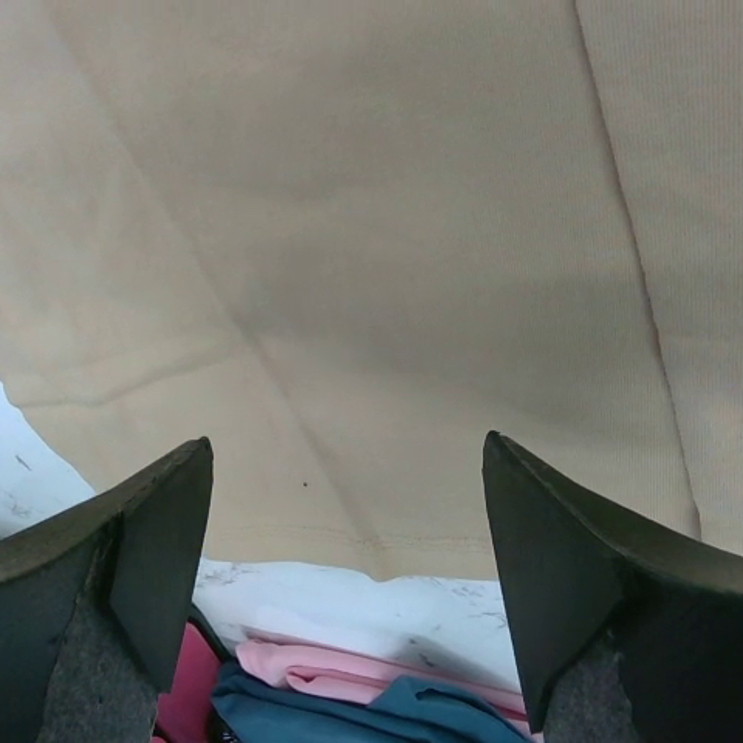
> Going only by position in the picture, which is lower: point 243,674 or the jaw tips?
Point 243,674.
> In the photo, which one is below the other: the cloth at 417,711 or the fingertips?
The cloth at 417,711.
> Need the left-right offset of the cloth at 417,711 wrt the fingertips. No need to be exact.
32 millimeters right.
